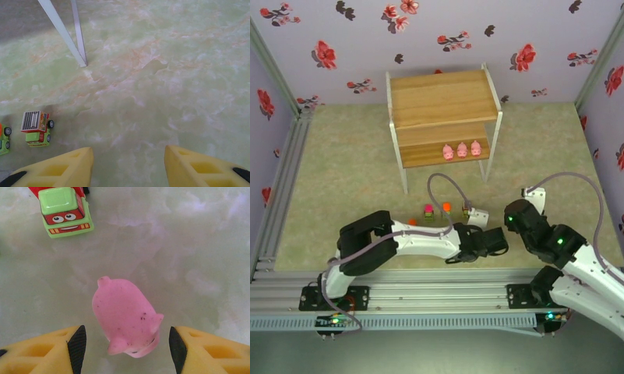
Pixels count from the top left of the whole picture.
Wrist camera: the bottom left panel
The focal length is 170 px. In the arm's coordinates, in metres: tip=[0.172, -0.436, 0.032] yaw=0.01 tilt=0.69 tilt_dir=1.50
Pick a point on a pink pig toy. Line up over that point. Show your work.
Pink pig toy: at (125, 318)
Going straight down, the gripper lands at: (128, 323)
Gap right in the image ≈ -0.002 m
Gap up in the image ≈ 0.004 m
Image right, in the arm's axes = (cos(yaw), sin(yaw)) = (cos(0.01), sin(0.01)) = (1.000, 0.010)
Image up, in the arm's axes = (-sin(yaw), cos(yaw)) = (-0.010, 1.000)
Move = gap right × image right + gap up × image up = -0.002 × (1.000, 0.010) + 0.004 × (-0.010, 1.000) = (-0.002, 0.004) m
New position = tip + move = (0.172, -0.436) + (-0.002, 0.004) = (0.170, -0.432) m
Distance to move = √((-0.002)² + 0.004²) = 0.004 m
Lined up to begin with (within 0.02 m)? 0.004 < 0.02, so yes
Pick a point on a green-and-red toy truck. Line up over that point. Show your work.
Green-and-red toy truck: at (64, 207)
Going straight down, the gripper lands at: (128, 323)
Gap right in the image ≈ -0.035 m
Gap up in the image ≈ 0.063 m
Image right, in the arm's axes = (cos(yaw), sin(yaw)) = (cos(0.01), sin(0.01)) = (1.000, 0.010)
Image up, in the arm's axes = (-sin(yaw), cos(yaw)) = (-0.010, 1.000)
Move = gap right × image right + gap up × image up = -0.035 × (1.000, 0.010) + 0.063 × (-0.010, 1.000) = (-0.036, 0.063) m
New position = tip + move = (0.172, -0.436) + (-0.036, 0.063) = (0.136, -0.373) m
Distance to move = √((-0.036)² + 0.063²) = 0.073 m
Lined up to begin with (within 0.02 m)? 0.073 ≥ 0.02, so no
